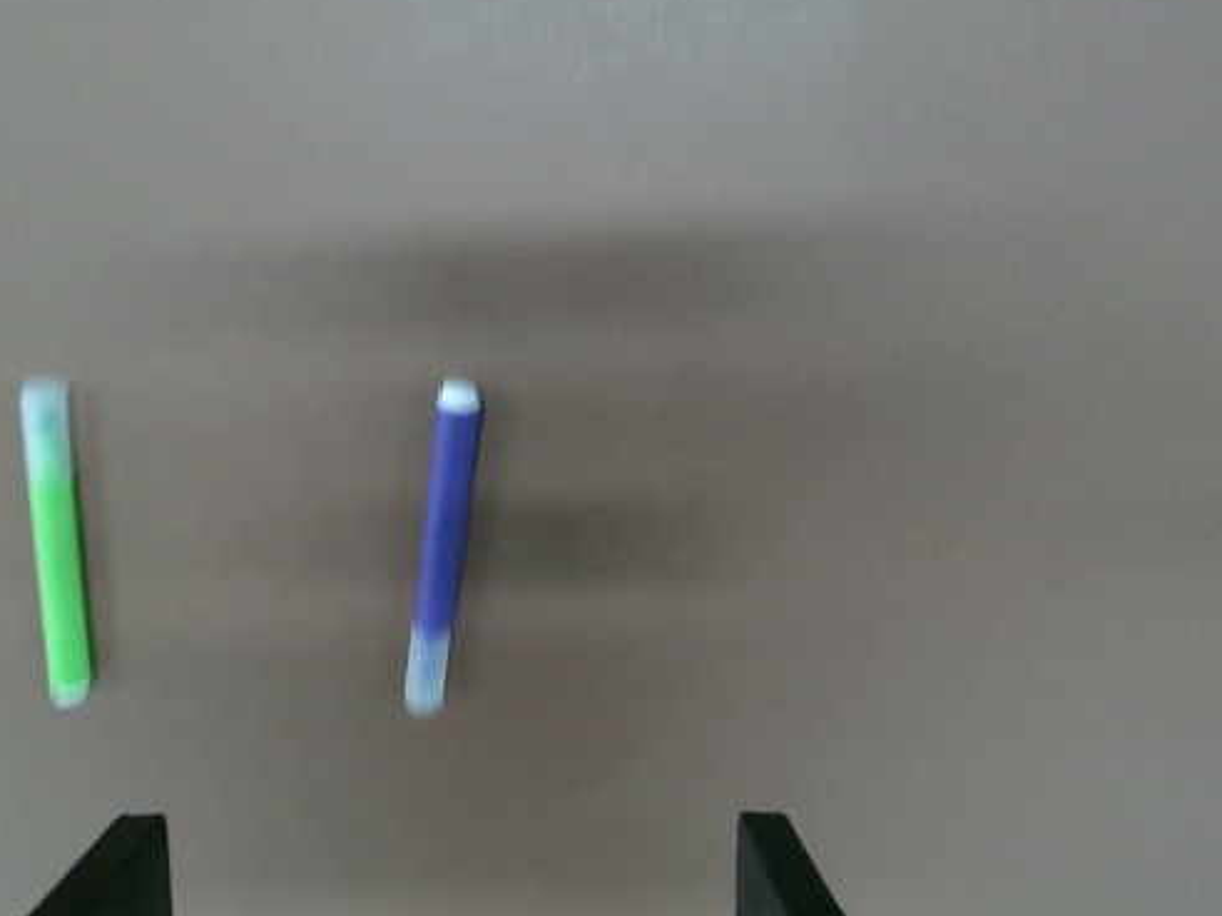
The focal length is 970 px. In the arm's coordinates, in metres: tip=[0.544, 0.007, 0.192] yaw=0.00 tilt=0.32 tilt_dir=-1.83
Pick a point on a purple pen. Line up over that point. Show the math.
Purple pen: at (454, 441)
Where the gripper would land: (530, 430)
Error right in the picture: about -0.026 m
Error up in the picture: about -0.001 m
Picture right, in the arm's axes = (cos(yaw), sin(yaw)) = (cos(0.00), sin(0.00)) = (1.000, 0.000)
Picture up, in the arm's axes = (-sin(yaw), cos(yaw)) = (0.000, 1.000)
Move = error right * picture right + error up * picture up = -0.026 * (1.000, 0.000) + (-0.001) * (0.000, 1.000) = (-0.026, -0.001) m
Goal = tip + move = (0.544, 0.007) + (-0.026, -0.001) = (0.518, 0.006) m
Length of the move = sqrt((-0.026)^2 + (-0.001)^2) = 0.026 m
Lined up before the move (within 0.02 m)? 0.026 >= 0.02, so no
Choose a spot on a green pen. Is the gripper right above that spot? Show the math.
Green pen: at (46, 397)
Where the gripper would land: (530, 430)
Error right in the picture: about -0.176 m
Error up in the picture: about 0.014 m
Picture right, in the arm's axes = (cos(yaw), sin(yaw)) = (cos(0.00), sin(0.00)) = (1.000, 0.000)
Picture up, in the arm's axes = (-sin(yaw), cos(yaw)) = (0.000, 1.000)
Move = error right * picture right + error up * picture up = -0.176 * (1.000, 0.000) + 0.014 * (0.000, 1.000) = (-0.176, 0.014) m
Goal = tip + move = (0.544, 0.007) + (-0.176, 0.014) = (0.368, 0.021) m
Length of the move = sqrt((-0.176)^2 + 0.014^2) = 0.177 m
Lined up (within 0.02 m)? 0.177 >= 0.02, so no
